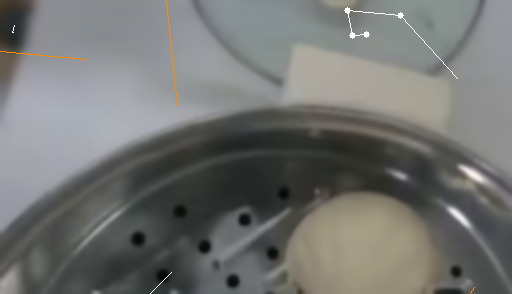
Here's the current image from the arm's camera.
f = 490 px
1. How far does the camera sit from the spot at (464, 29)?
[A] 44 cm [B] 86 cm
A
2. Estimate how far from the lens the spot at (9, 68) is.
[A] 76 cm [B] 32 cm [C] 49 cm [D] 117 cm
D
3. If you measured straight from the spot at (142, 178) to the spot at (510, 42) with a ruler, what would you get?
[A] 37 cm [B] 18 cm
A
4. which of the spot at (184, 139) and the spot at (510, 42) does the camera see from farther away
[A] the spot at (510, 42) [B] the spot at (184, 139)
A
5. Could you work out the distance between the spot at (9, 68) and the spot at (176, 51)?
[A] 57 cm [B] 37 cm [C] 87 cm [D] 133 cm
C
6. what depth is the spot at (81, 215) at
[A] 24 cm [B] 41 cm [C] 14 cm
A
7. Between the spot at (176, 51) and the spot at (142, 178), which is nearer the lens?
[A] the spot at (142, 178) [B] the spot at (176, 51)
A
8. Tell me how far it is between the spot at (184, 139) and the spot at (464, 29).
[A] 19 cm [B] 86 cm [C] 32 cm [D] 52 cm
C
